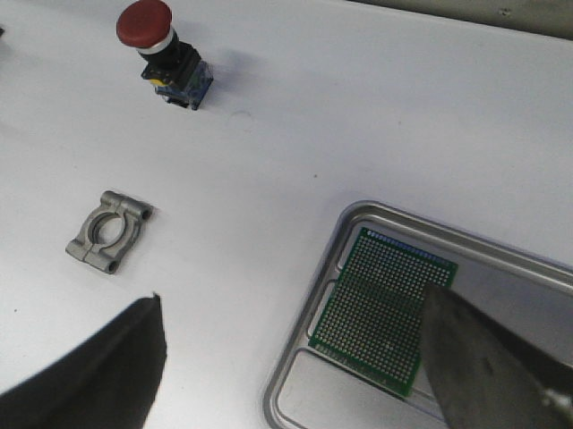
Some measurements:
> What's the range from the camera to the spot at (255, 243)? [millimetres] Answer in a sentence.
From the viewpoint of this photo, the spot at (255, 243) is 276 millimeters away.
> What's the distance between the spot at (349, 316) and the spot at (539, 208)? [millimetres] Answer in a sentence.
The spot at (349, 316) and the spot at (539, 208) are 119 millimeters apart.
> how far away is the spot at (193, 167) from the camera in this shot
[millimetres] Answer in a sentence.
The camera's distance to the spot at (193, 167) comes out to 307 millimeters.
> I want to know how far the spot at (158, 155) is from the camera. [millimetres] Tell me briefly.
The depth at the spot at (158, 155) is 317 millimeters.
